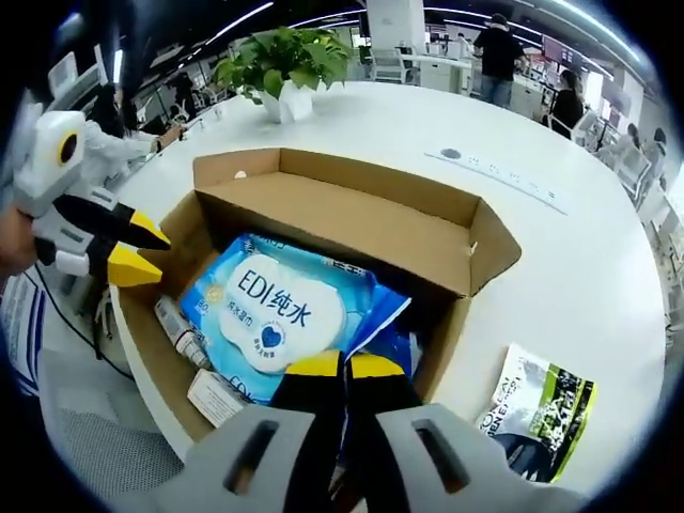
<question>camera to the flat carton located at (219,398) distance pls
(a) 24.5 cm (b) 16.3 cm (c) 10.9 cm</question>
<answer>c</answer>
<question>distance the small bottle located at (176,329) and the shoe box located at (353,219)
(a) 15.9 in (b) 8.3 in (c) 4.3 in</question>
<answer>b</answer>
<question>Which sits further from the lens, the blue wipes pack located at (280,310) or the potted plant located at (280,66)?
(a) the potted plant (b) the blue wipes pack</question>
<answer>a</answer>
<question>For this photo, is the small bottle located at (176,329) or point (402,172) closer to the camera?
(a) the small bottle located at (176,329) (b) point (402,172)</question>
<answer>a</answer>
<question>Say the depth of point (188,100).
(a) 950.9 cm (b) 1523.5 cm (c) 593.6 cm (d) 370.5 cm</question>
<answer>d</answer>
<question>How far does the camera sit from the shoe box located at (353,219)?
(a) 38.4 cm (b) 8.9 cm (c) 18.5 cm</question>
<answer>c</answer>
